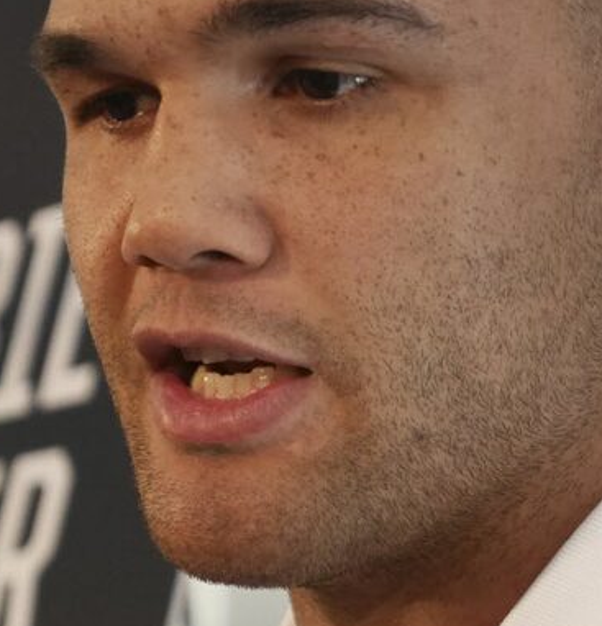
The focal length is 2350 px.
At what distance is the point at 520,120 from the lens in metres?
1.39

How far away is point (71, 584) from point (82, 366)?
0.94ft

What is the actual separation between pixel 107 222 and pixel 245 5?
6.8 inches

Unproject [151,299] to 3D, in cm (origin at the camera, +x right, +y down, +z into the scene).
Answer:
(-9, -1, 137)

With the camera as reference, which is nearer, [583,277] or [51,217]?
[583,277]

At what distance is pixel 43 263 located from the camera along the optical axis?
2997 mm

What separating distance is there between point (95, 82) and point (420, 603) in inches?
14.9

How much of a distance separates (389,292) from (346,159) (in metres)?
0.08

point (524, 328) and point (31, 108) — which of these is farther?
point (31, 108)

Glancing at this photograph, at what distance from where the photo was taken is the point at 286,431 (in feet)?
4.41

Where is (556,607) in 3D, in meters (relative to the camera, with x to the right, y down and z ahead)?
(0.14, 0.16, 1.31)

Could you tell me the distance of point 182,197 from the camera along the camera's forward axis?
4.37 feet

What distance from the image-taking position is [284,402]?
1.34 m

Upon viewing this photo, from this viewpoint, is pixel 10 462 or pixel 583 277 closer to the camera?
pixel 583 277

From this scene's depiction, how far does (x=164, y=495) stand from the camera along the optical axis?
1.37 meters

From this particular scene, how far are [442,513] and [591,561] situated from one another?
101 millimetres

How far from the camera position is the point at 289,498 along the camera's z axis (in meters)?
1.34

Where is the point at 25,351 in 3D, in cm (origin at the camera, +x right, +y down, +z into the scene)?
(-35, 5, 299)

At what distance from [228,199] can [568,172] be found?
0.69 ft

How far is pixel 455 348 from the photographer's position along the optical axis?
1.37 m

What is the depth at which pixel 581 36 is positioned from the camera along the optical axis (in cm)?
142
